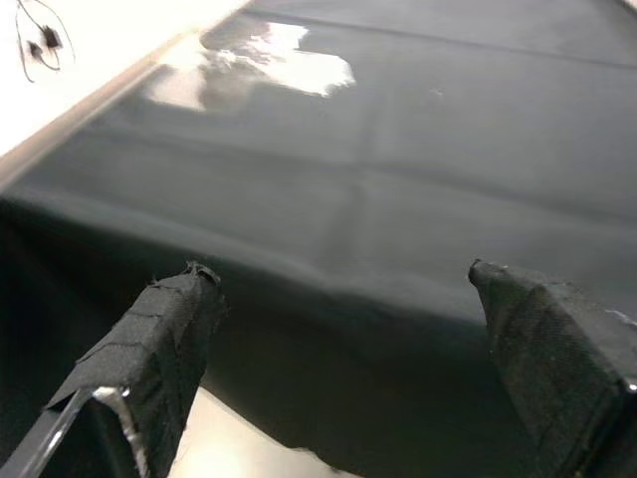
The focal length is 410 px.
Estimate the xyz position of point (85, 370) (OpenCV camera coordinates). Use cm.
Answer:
(-3.6, 2.0, 6.1)

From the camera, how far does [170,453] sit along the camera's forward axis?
0.076m

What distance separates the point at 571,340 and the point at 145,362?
0.229 feet

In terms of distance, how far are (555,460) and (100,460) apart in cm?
7.4

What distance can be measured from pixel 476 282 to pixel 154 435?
7.7 cm

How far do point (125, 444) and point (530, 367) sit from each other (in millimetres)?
73

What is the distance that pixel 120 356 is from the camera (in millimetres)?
63

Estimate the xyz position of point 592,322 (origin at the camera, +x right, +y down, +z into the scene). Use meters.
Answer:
(0.046, 0.014, 0.068)

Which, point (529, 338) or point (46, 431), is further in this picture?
point (529, 338)

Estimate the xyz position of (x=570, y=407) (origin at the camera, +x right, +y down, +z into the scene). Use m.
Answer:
(0.041, 0.028, 0.067)

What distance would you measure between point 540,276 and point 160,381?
7.5cm

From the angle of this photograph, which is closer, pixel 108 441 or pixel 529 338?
pixel 108 441

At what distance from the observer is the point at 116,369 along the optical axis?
6.0cm

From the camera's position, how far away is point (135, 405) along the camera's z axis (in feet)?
0.201

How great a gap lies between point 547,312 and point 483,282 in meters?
0.023

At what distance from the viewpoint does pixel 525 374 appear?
3.16 inches

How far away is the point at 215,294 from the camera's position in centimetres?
9.9

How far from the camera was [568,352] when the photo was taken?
0.068m

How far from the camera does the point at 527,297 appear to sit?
3.18 inches

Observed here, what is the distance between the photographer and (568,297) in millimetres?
74
